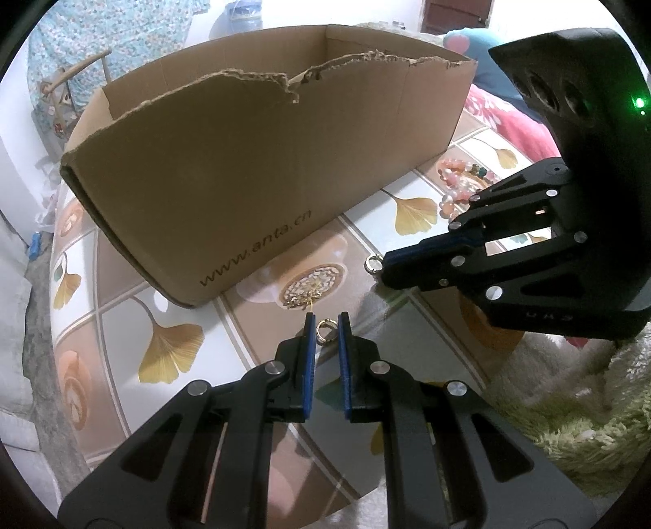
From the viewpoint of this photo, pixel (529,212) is 4 inches away.
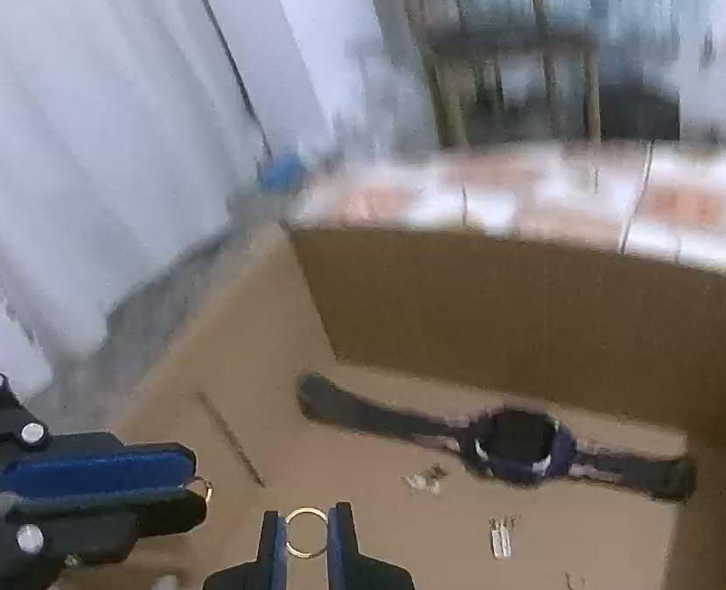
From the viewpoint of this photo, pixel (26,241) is 43 inches away.
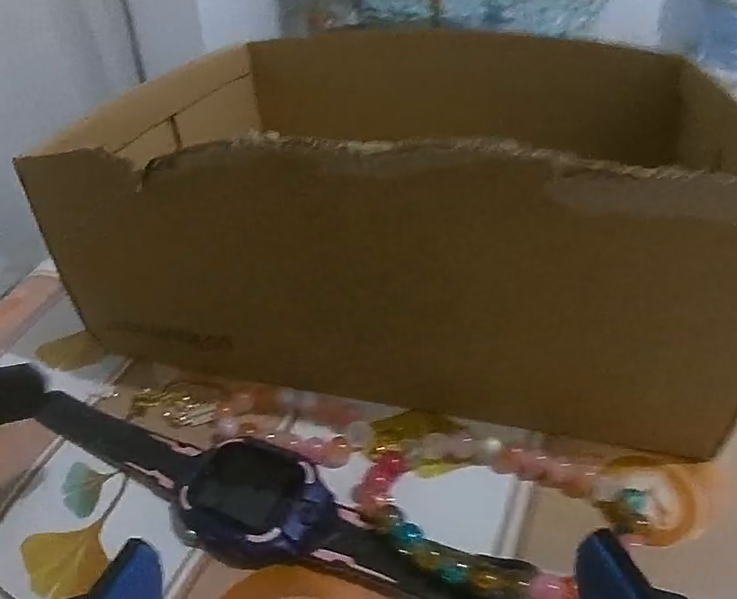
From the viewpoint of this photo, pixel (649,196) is 4 inches away.
